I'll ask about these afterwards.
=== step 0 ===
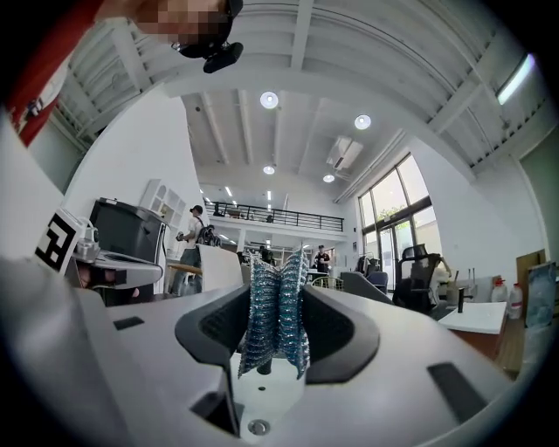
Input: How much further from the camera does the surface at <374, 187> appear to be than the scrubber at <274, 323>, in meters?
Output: 4.48m
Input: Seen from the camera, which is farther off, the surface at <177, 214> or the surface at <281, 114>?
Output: The surface at <281, 114>
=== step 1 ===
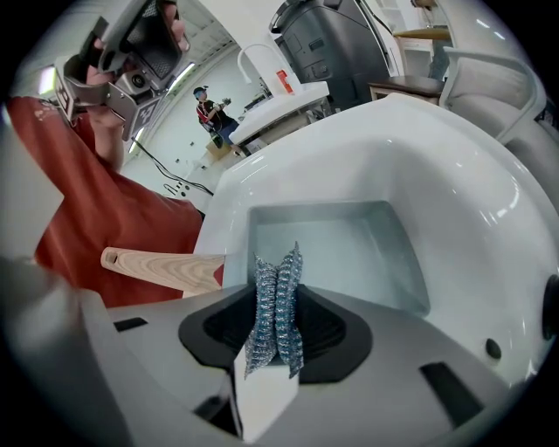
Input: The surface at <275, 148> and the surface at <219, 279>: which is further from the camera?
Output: The surface at <275, 148>
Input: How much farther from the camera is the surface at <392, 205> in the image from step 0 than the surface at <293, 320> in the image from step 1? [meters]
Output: 3.58m
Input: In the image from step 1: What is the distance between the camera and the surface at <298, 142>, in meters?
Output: 0.20m
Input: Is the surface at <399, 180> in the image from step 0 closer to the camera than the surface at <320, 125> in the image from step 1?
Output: Nope
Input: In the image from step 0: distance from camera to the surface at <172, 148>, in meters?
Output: 2.02m
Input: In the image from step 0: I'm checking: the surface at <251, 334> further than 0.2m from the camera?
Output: Nope
